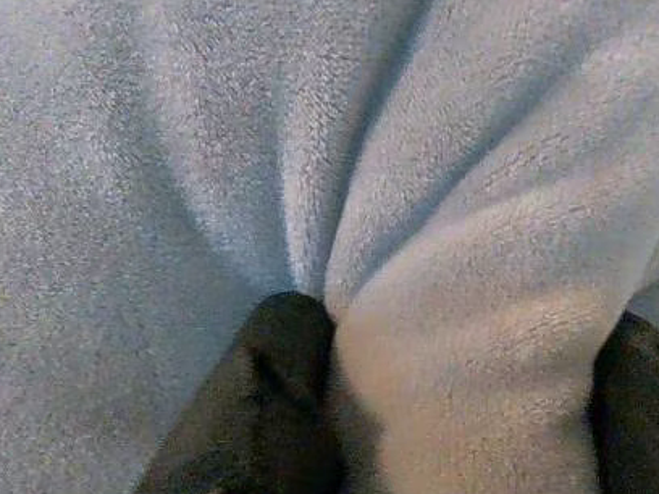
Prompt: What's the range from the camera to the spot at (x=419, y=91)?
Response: 85mm

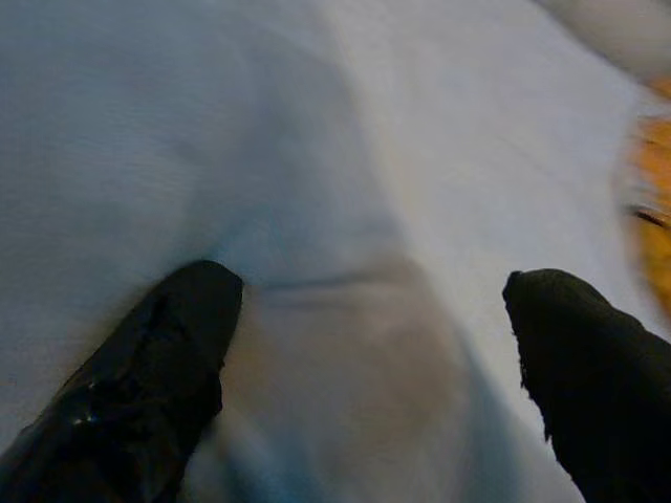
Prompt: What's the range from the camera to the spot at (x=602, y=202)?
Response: 485mm

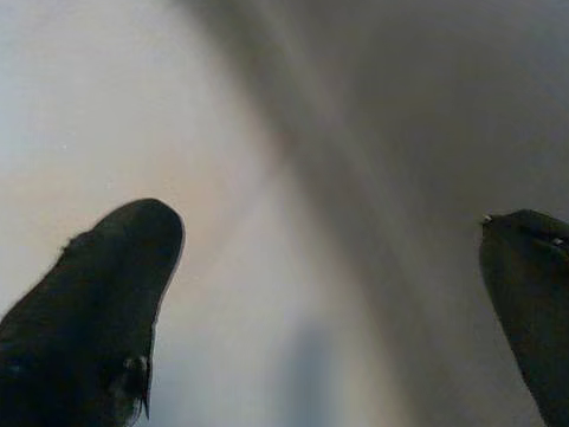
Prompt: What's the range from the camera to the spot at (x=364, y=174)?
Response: 225mm

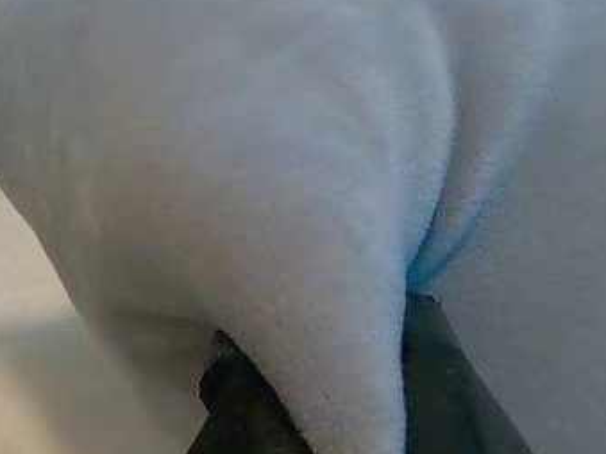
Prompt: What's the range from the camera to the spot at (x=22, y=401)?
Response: 336mm

